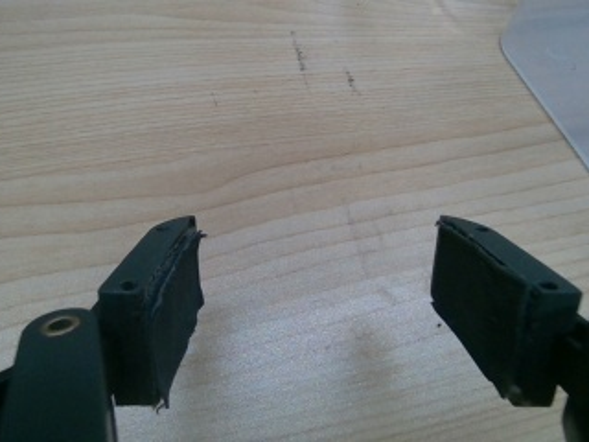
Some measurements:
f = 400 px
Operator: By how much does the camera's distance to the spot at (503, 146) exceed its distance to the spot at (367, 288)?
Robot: ~0.04 metres
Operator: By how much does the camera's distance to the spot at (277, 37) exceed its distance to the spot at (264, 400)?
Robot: ~0.08 metres
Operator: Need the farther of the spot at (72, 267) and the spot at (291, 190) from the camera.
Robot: the spot at (291, 190)
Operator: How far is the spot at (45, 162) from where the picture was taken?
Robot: ~0.15 metres
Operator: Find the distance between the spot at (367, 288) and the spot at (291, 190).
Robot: ~0.05 metres
